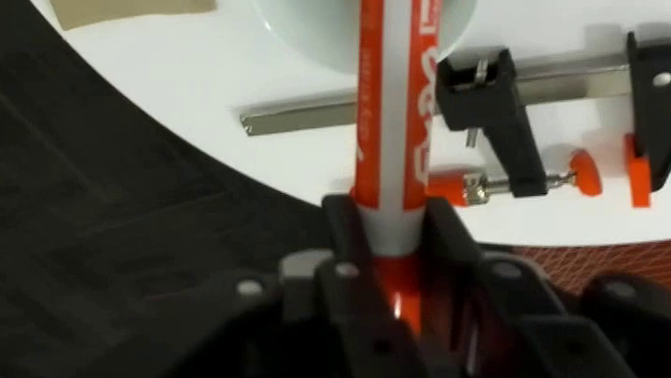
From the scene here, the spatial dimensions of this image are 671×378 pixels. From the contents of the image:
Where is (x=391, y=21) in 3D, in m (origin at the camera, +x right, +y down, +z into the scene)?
(0.012, -0.036, 0.148)

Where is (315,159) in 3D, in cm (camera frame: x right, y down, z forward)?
(-1.5, -2.1, 47.9)

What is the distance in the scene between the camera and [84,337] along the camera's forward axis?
2738 mm

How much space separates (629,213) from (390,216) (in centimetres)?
33.9

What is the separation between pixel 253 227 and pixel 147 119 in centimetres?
45.3

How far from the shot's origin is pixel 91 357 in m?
2.879

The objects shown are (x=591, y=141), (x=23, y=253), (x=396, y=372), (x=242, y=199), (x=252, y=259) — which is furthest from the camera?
(x=23, y=253)

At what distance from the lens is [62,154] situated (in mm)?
1835

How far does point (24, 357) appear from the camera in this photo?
3045mm

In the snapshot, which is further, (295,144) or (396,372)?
(295,144)

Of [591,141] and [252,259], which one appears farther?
[252,259]

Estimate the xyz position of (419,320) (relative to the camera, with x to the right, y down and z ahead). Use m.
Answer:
(0.020, 0.032, 0.169)

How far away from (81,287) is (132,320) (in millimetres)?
239

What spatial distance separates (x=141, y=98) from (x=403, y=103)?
1.154 ft

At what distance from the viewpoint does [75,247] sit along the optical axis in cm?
221.8

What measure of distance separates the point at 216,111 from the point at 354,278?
353 mm

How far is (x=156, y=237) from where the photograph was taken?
6.777ft

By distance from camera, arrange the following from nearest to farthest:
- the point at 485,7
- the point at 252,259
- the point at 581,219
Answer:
1. the point at 485,7
2. the point at 581,219
3. the point at 252,259

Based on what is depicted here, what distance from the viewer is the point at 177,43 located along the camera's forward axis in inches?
16.60

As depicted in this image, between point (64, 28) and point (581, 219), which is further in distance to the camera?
point (581, 219)

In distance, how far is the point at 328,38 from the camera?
11.79 inches

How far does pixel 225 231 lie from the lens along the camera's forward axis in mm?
1961

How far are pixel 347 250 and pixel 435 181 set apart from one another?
0.326 meters
